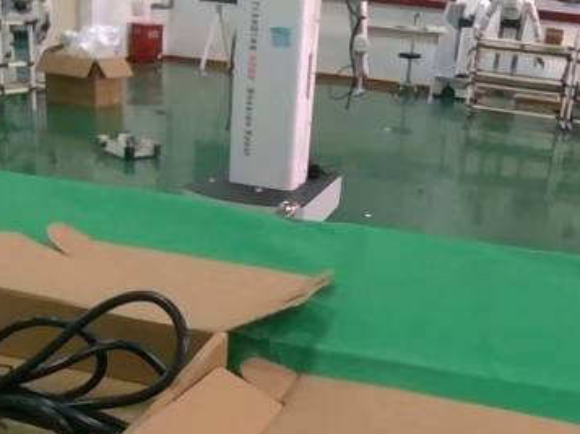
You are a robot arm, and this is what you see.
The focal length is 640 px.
Which has the lower depth value, the point at x=138, y=143 or the point at x=460, y=117?
point at x=138, y=143

What's the camera's distance to the point at x=124, y=311 (feet)? Leave out the unit.
1.5

From the camera's point of view, is the point at x=458, y=186 more than 20 feet away? Reply YES or NO.
NO

Which of the point at x=82, y=273 or the point at x=530, y=122 is the shorter distance from the camera?
point at x=82, y=273

How far away does the point at x=522, y=218 sit from the point where this was shot (feet)? Leave out the unit.
11.2

Compute the norm of the vector from the point at x=460, y=117 to the point at x=124, y=311. I need it in feet. Leave out the unit.
18.8

Distance from the point at x=522, y=218 to the point at x=458, y=186 (feet)? Leave out the unit.
1.9

